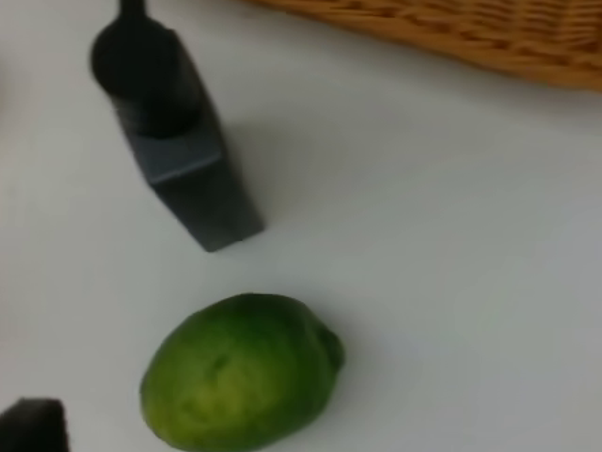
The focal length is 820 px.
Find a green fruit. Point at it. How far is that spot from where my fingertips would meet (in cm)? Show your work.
Where the fingertips would meet: at (360, 432), depth: about 12.0 cm
Green fruit: at (240, 372), depth: about 32.3 cm
Ahead = object depth - fingertip depth = 32.3 - 12.0 = 20.3 cm
Right of the fingertips: about -3.9 cm
Down from the fingertips: about 2.9 cm
Straight-line distance = sqrt(ahead^2 + right^2 + down^2) = sqrt(20.3^2 + (-3.9)^2 + 2.9^2) = 20.9 cm
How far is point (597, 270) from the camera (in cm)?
40.0
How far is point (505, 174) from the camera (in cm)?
41.4
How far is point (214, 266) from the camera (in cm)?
40.1
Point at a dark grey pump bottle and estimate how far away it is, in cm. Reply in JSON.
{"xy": [166, 123], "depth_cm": 28.7}
